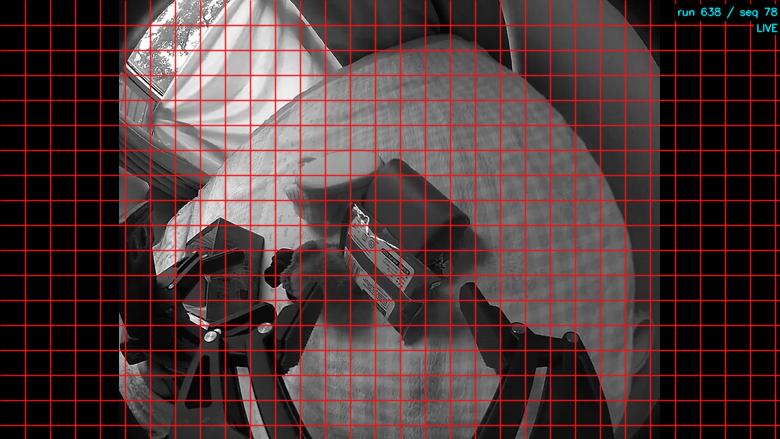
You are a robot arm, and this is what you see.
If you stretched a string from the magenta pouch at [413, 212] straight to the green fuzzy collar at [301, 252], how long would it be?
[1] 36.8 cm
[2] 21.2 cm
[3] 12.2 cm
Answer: 3
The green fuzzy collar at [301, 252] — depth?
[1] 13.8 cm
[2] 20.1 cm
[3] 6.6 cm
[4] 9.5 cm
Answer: 2
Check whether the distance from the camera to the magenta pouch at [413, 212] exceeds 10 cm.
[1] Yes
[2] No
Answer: 1
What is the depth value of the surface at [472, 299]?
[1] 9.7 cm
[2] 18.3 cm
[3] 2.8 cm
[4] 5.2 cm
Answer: 1
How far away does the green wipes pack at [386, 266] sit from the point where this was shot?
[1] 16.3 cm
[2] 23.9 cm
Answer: 1
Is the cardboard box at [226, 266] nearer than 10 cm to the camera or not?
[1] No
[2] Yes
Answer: 1
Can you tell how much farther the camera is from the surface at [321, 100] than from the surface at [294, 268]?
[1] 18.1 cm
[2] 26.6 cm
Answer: 2
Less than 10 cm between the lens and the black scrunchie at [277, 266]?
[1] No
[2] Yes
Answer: 1
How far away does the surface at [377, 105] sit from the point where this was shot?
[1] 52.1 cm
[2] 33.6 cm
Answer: 2
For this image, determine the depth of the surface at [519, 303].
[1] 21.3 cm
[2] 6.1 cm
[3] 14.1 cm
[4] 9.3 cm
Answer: 3
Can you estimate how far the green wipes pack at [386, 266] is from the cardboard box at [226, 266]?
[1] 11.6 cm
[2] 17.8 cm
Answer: 2
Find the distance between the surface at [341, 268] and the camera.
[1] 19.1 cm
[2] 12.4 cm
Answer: 1
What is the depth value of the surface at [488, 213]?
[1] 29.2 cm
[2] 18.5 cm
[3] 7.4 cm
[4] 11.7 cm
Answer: 2
